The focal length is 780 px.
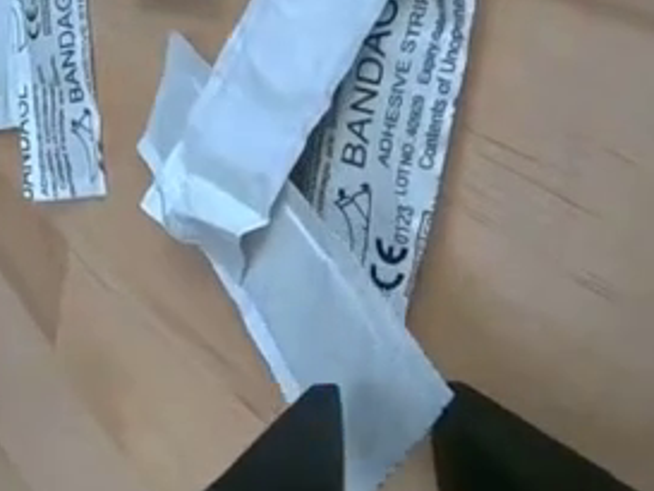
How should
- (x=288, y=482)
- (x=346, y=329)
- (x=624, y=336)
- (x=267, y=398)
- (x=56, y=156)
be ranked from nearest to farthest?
(x=288, y=482) < (x=624, y=336) < (x=346, y=329) < (x=267, y=398) < (x=56, y=156)

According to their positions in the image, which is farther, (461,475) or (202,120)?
(202,120)

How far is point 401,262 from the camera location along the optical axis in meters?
0.112

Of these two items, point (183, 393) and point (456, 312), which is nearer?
point (456, 312)

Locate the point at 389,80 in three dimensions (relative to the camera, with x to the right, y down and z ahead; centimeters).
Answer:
(0.9, -2.3, 10.9)

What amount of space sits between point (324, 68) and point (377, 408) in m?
0.051

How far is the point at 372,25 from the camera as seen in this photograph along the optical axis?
11.1 cm

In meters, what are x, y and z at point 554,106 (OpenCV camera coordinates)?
(0.029, -0.017, 0.099)

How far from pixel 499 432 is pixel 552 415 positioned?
0.066 feet

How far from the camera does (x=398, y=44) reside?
0.108 meters

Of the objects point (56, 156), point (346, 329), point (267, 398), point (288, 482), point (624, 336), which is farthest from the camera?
point (56, 156)

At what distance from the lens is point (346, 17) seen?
114 mm

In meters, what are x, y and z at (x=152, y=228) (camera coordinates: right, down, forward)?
(-0.036, -0.003, 0.163)

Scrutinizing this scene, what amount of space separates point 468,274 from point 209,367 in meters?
0.066

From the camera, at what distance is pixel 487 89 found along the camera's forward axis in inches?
4.12

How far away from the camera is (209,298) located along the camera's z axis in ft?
0.499

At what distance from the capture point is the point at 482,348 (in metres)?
0.110

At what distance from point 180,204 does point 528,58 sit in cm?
6.2

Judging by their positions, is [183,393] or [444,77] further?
[183,393]

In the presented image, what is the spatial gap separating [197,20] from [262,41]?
0.027m

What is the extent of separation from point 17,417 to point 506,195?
0.173 meters

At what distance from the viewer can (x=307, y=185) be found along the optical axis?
121mm

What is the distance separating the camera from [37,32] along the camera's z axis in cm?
18.3
